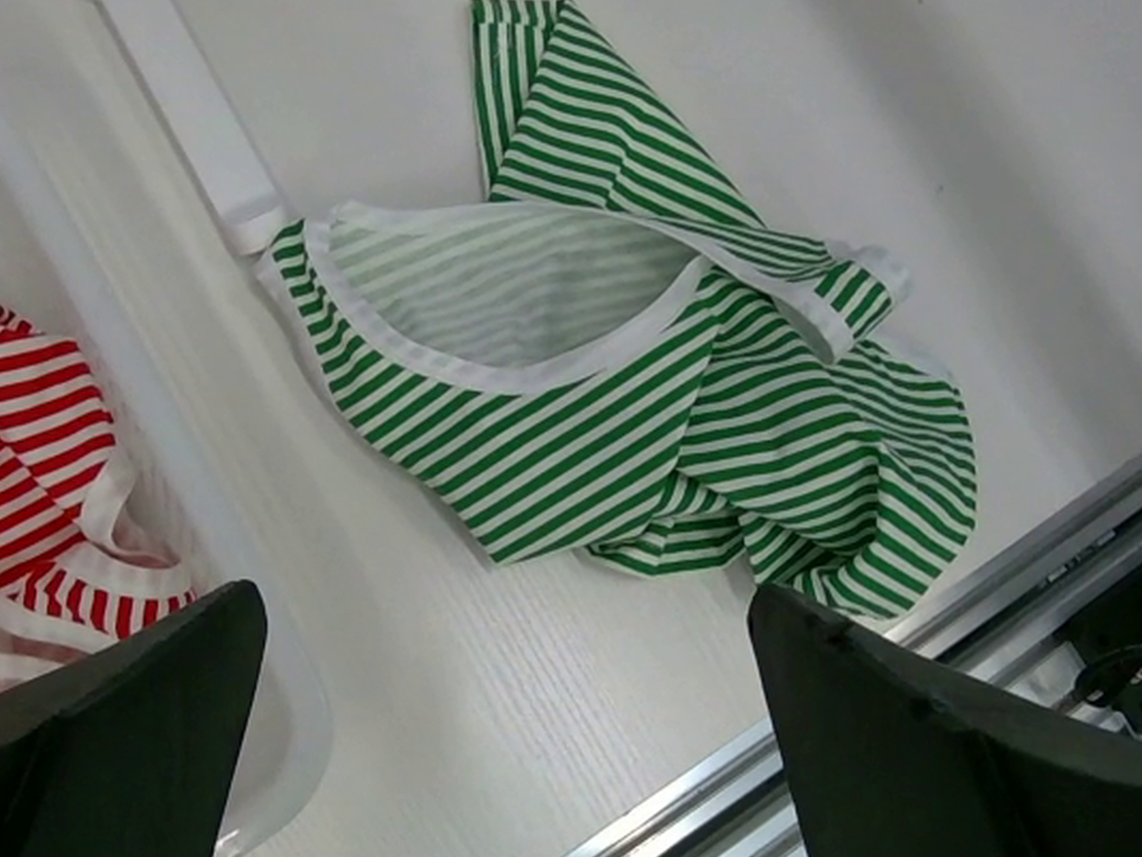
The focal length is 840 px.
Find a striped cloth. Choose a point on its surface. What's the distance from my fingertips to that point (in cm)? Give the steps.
Where the fingertips would meet: at (514, 609), depth ≈ 14.9 cm
Striped cloth: at (623, 370), depth ≈ 35.6 cm
Ahead = object depth - fingertip depth = 35.6 - 14.9 = 20.7 cm
Right of the fingertips ≈ 4.4 cm
Down from the fingertips ≈ -7.5 cm
Distance = sqrt(ahead^2 + right^2 + down^2) = sqrt(20.7^2 + 4.4^2 + (-7.5)^2) = 22.5 cm
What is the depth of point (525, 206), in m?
0.396
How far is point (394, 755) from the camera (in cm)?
37.1
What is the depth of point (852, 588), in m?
0.361
